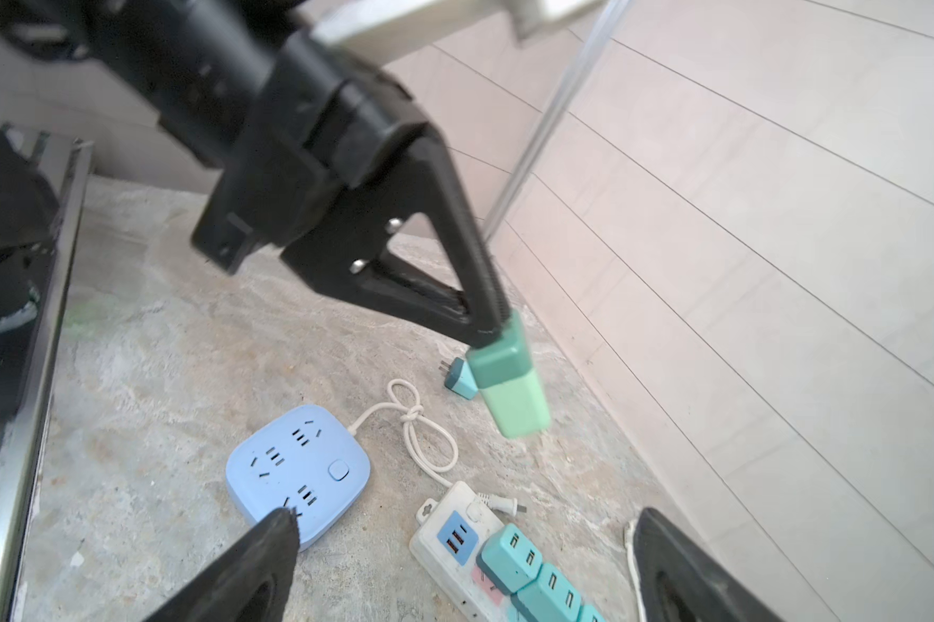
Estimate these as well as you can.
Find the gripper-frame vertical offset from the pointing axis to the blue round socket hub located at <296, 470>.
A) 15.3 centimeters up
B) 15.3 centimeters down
B
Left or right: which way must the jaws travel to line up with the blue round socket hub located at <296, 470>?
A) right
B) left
B
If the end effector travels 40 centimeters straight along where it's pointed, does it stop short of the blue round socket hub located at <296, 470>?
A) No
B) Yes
A
